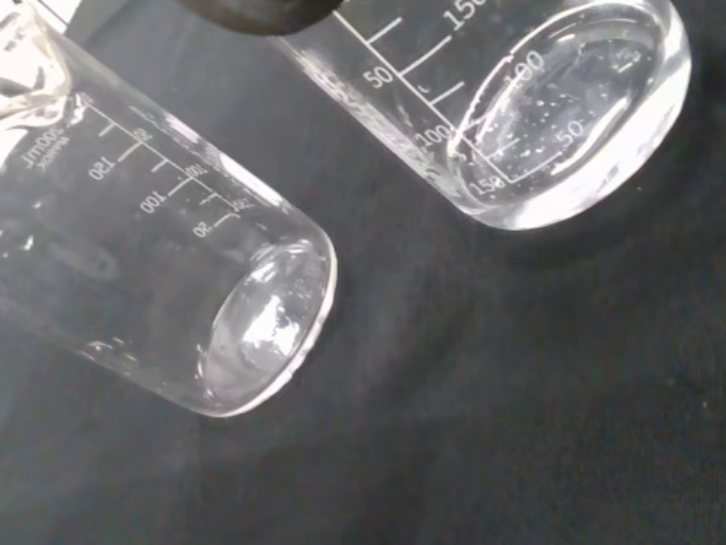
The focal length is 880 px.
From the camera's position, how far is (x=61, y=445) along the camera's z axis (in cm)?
31.3

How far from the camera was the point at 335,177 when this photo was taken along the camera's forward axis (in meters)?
0.274

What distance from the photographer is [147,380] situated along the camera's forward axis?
9.28 inches

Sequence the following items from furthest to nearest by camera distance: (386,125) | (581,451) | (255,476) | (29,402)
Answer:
(29,402) > (255,476) > (386,125) > (581,451)

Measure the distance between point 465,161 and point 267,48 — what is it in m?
0.215

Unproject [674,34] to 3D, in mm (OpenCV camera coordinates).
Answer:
(63, -48, 179)

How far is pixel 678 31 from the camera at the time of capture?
0.181 meters

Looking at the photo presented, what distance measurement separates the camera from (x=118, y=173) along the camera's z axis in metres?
0.204

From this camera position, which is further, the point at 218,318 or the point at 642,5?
the point at 218,318

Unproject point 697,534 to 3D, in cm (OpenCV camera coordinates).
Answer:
(5.1, 4.0, 13.3)

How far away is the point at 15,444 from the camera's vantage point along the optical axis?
34.3cm

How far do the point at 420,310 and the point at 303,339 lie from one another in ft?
0.130

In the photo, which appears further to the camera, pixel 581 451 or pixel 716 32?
pixel 716 32

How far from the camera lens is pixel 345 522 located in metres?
0.190

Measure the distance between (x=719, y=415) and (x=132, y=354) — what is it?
0.476 feet

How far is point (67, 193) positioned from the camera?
0.199 metres

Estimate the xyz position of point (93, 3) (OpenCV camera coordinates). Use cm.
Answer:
(-19.4, -19.4, 65.9)

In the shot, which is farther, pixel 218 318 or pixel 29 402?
pixel 29 402

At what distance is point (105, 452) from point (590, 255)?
17.8 cm

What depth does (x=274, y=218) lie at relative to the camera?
23.7 centimetres

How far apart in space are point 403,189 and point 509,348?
0.074 meters

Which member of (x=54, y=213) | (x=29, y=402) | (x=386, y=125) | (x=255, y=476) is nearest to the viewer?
(x=386, y=125)

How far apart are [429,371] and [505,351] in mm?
21
